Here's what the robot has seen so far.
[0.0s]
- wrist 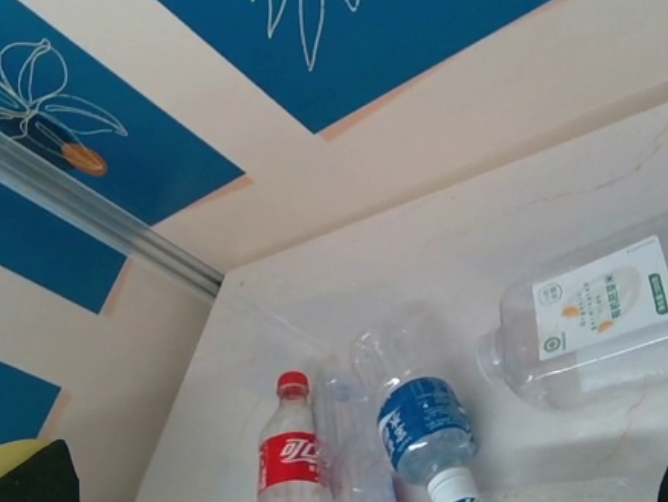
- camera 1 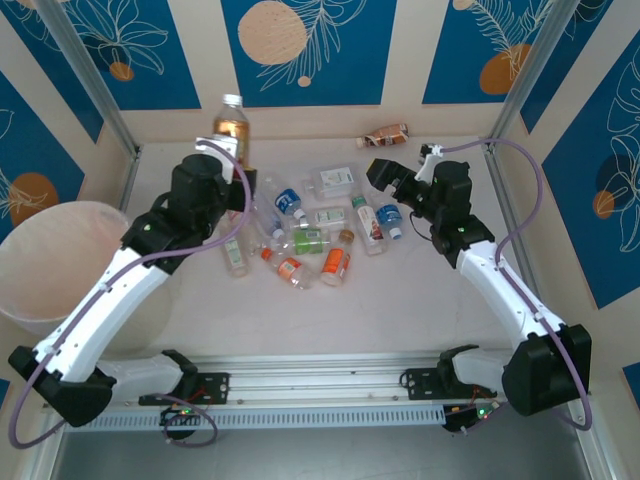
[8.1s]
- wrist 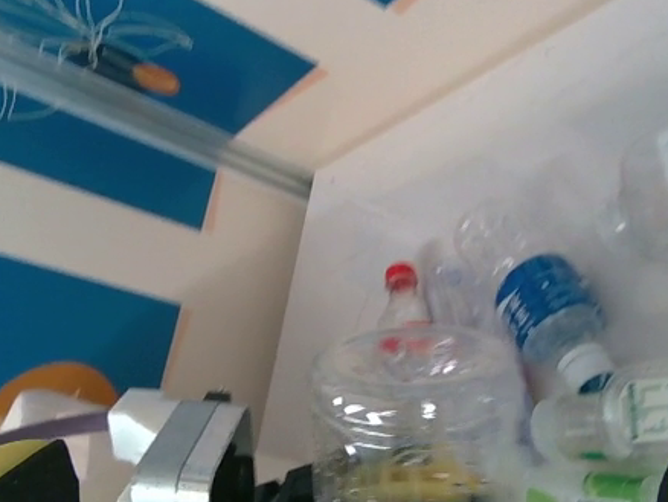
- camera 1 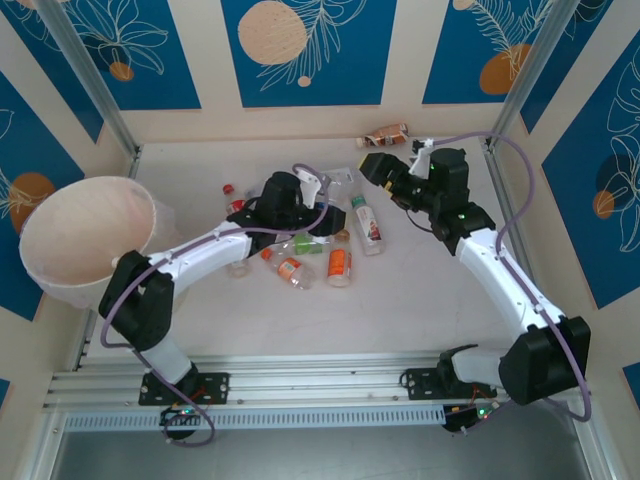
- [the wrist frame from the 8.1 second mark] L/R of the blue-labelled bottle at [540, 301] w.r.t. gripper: right
